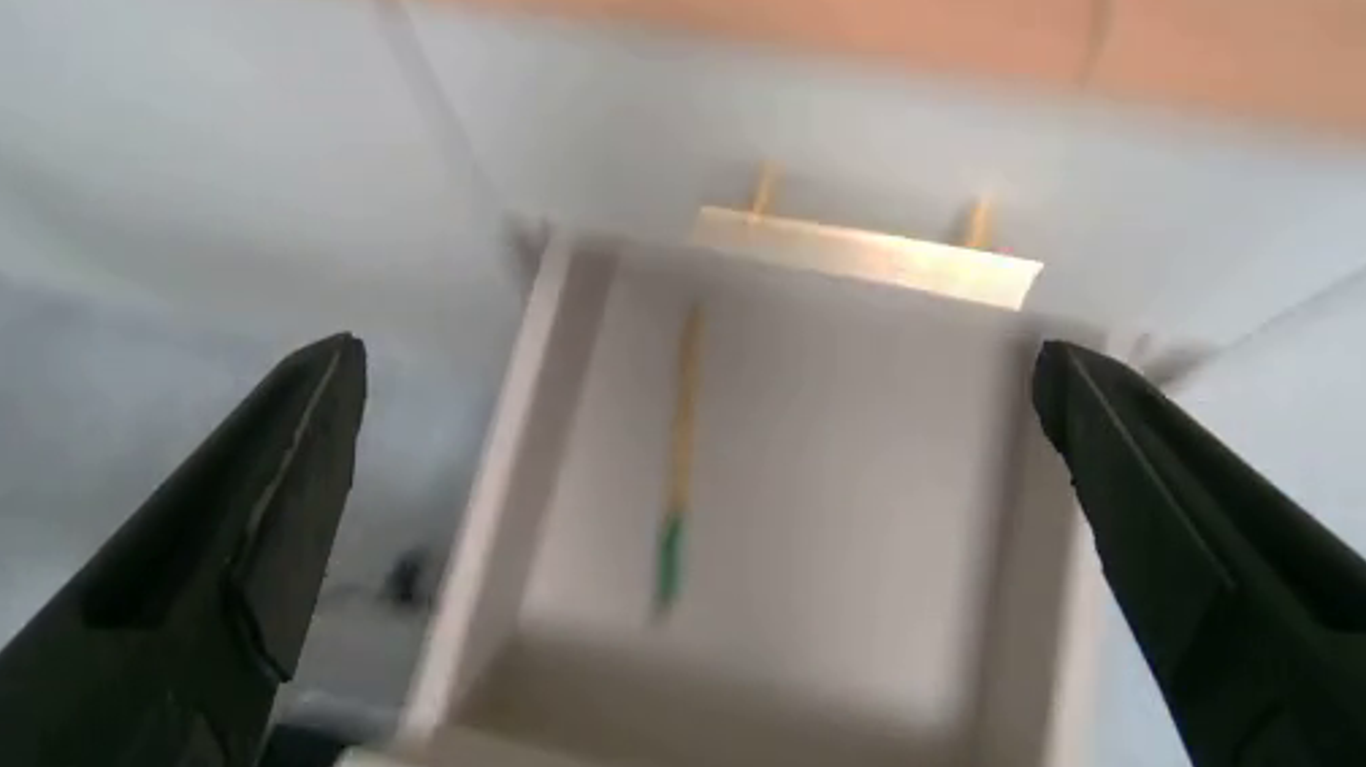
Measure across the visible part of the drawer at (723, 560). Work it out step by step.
Physical span ≈ 35.6 cm
Edges: (469, 510), (1089, 633)
Span in pixels = √((1089 - 469)² + (633 - 510)²) = 632 px
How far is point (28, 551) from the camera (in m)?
1.055
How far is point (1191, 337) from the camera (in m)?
0.399
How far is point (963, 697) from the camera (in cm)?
58.3
